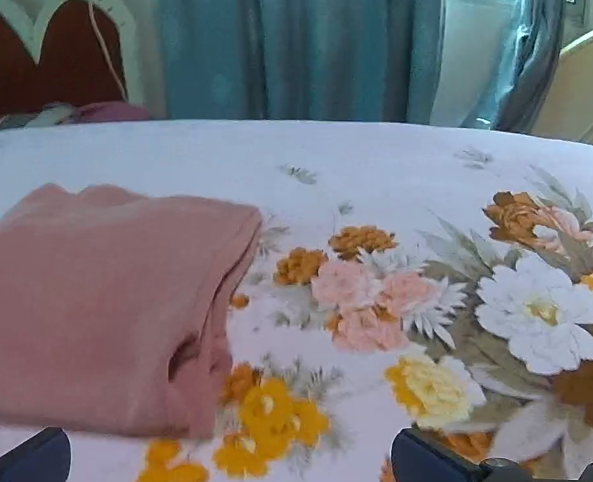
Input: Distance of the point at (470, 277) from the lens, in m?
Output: 0.379 metres
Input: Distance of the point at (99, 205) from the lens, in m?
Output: 0.465 metres
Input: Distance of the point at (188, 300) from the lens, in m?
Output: 0.304 metres
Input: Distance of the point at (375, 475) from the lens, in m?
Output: 0.225 metres
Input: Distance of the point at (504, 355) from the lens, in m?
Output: 0.303 metres
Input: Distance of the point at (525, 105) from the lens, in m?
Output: 1.329 metres
